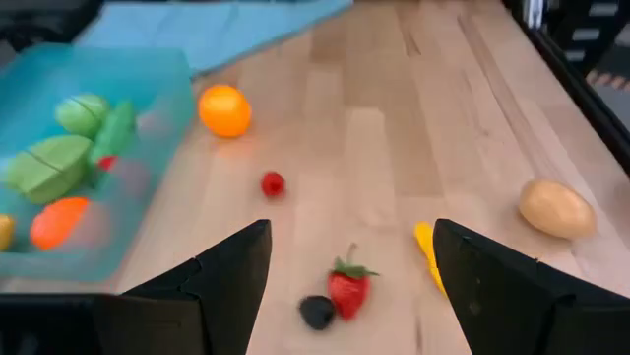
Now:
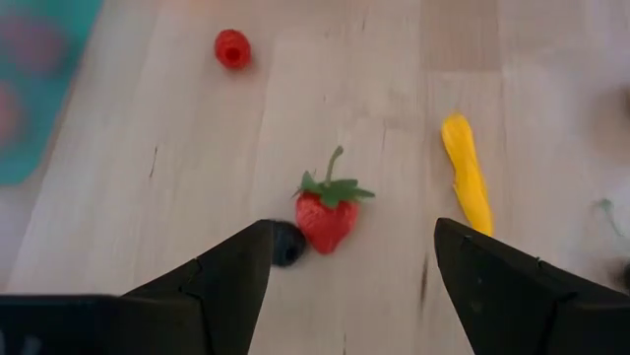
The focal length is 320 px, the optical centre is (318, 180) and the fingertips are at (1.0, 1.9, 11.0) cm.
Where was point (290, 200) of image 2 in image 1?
[320, 283]
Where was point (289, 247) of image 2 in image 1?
[326, 312]
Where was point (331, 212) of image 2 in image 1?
[354, 282]
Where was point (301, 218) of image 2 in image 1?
[333, 289]
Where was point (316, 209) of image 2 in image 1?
[344, 282]
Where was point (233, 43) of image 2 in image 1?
[275, 180]
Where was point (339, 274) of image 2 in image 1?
[358, 337]
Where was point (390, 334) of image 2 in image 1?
out of view
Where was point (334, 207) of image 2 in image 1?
[357, 278]
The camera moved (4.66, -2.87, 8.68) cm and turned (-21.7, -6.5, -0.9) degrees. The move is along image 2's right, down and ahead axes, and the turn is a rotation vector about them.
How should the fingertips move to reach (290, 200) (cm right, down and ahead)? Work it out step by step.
In image 1: (320, 283)
Lens distortion: small
Corrected for the turn = (320, 283) rotated by (21.7, 6.5, 0.9) degrees = (355, 159)
Disparity in x = 355 - 290 = 65 px
Pixels from centre = 355 - 318 = 37 px
Depth = (focal length * move right - pixels from centre * move ahead) / disparity = (320 * 4.66 - 37 * 8.68) / 65 = (1491.2 - 321.16) / 65 = 1170.04 / 65 = 18.0 cm
Right of the camera = (x - centre x) * depth / focal length = (290 - 318) * 18.0 / 320 = -1.6 cm
Down from the camera = (y - centre y) * depth / focal length = (200 - 180) * 18.0 / 320 = 1.1 cm
Offset = (right, down, depth) - fingertips = (-1.6, 1.1, 18.0) - (1.0, 1.9, 11.0) = (-2.6, -0.8, 7.0) cm
Between the fingers? no
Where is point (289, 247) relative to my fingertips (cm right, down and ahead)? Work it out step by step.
In image 1: (326, 312)
Lens distortion: small
Corrected for the turn = (326, 312) rotated by (21.7, 6.5, 0.9) degrees = (360, 185)
Disparity in x = 360 - 289 = 71 px
Pixels from centre = 360 - 318 = 42 px
Depth = (focal length * move right - pixels from centre * move ahead) / disparity = (320 * 4.66 - 42 * 8.68) / 71 = (1491.2 - 364.56) / 71 = 1126.64 / 71 = 15.9 cm
Right of the camera = (x - centre x) * depth / focal length = (289 - 318) * 15.9 / 320 = -1.4 cm
Down from the camera = (y - centre y) * depth / focal length = (247 - 180) * 15.9 / 320 = 3.3 cm
Offset = (right, down, depth) - fingertips = (-1.4, 3.3, 15.9) - (1.0, 1.9, 11.0) = (-2.4, 1.4, 4.9) cm
Between the fingers? no
